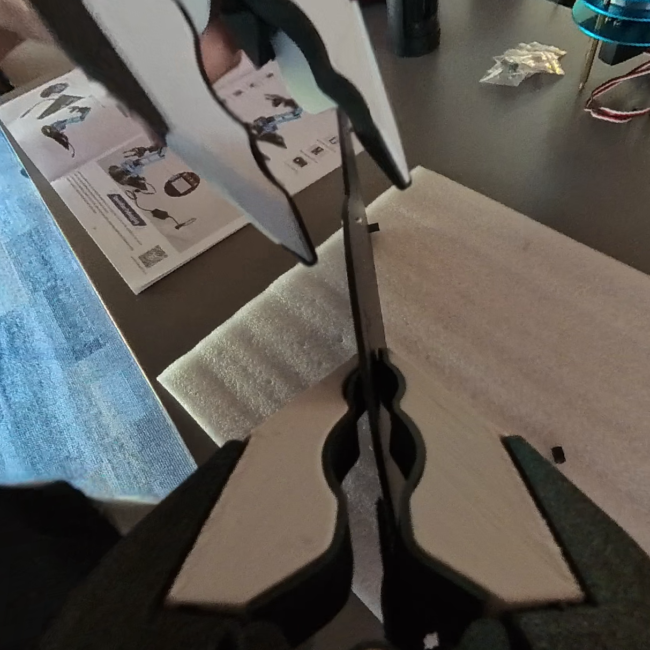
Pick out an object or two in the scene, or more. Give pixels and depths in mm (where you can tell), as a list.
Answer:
- long flat black strip (361,269)
- table (560,152): 379 mm
- white foam sheet (560,330): 271 mm

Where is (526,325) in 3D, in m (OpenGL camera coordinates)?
(0.137, -0.001, -0.280)

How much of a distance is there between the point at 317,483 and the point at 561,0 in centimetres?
67.4

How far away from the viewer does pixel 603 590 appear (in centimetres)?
5.4

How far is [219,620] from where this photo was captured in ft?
0.19

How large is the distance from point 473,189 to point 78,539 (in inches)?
15.39

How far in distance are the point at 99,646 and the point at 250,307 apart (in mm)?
294

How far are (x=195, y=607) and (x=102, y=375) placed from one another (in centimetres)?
194.2

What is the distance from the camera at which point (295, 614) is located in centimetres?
6.3

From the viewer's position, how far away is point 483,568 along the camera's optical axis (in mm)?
59

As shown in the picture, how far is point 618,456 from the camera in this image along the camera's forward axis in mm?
214

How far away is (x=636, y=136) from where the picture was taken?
373 millimetres

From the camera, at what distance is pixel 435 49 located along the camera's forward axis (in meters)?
0.52

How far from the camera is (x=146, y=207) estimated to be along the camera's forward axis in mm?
450

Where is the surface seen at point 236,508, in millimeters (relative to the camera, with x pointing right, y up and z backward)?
(-16, -34, -76)
